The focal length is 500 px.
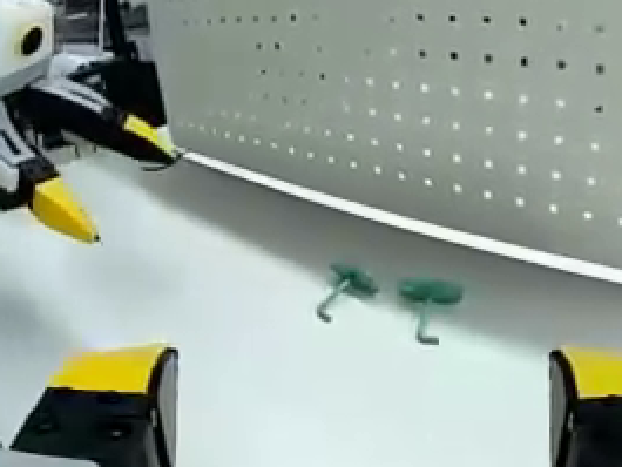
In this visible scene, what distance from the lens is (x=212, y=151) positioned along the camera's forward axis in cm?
58.6

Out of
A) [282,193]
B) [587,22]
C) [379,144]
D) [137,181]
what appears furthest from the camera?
[137,181]

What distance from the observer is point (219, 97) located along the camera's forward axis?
52.9cm

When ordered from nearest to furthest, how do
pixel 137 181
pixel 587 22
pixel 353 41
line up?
1. pixel 587 22
2. pixel 353 41
3. pixel 137 181

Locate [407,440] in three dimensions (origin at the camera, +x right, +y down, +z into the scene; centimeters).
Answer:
(4.8, 11.2, 24.6)

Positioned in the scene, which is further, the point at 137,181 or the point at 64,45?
the point at 64,45

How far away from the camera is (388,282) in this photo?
36.6 cm

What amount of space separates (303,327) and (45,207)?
0.611 feet

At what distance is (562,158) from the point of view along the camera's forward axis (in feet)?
0.98

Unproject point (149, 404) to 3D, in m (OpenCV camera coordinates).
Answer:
(-0.030, 0.034, 0.087)

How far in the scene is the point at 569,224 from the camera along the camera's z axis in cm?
31.9

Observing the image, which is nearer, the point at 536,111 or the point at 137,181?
the point at 536,111

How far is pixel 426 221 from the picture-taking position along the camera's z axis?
16.13 inches

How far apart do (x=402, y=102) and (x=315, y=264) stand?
0.15 m

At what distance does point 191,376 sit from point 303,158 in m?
0.25

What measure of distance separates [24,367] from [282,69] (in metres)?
0.34

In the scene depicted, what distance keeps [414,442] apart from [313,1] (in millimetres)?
334

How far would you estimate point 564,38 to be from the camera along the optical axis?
10.17 inches

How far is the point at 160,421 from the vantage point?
90 millimetres

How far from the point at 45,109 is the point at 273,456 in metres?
0.29

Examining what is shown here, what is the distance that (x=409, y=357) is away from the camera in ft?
0.98

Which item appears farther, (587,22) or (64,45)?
(64,45)

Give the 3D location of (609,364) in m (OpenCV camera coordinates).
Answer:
(0.063, 0.033, 0.093)
